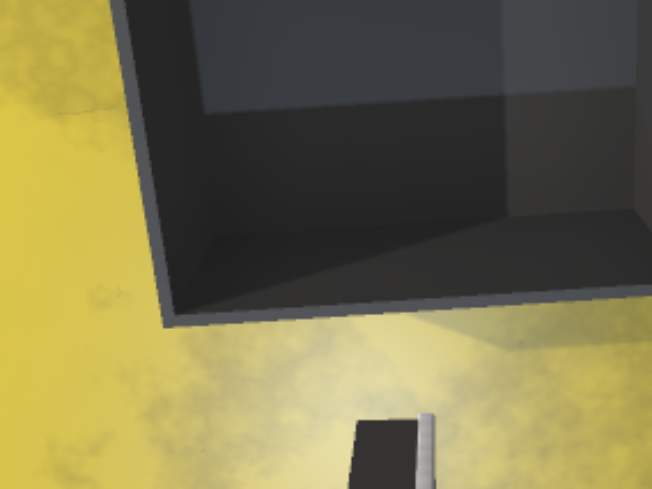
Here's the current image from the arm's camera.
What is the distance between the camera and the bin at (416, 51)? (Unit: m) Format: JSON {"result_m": 0.376}
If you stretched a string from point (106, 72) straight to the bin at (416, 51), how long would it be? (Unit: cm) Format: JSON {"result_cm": 11.6}
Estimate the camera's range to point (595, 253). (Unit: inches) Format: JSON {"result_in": 13.7}
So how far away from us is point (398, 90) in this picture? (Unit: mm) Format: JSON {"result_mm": 381}
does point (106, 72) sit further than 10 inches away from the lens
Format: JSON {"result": true}
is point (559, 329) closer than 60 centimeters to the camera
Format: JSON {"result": true}
